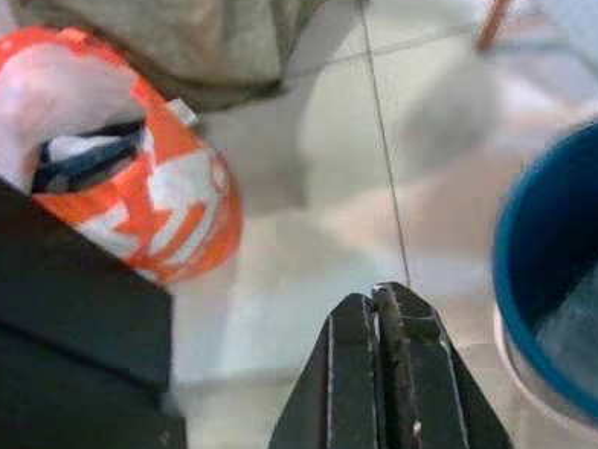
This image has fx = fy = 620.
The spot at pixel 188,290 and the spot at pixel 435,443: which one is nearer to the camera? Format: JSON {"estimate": "spot at pixel 435,443"}
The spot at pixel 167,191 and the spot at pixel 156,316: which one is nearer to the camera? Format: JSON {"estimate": "spot at pixel 167,191"}
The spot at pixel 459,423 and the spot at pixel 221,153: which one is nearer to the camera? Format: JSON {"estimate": "spot at pixel 459,423"}
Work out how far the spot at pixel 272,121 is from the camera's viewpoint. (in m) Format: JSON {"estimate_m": 1.034}
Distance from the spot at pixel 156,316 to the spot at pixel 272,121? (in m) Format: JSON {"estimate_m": 0.373}
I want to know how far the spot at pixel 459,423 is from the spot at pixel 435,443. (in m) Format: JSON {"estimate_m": 0.005}
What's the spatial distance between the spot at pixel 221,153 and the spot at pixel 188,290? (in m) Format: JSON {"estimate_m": 0.240}
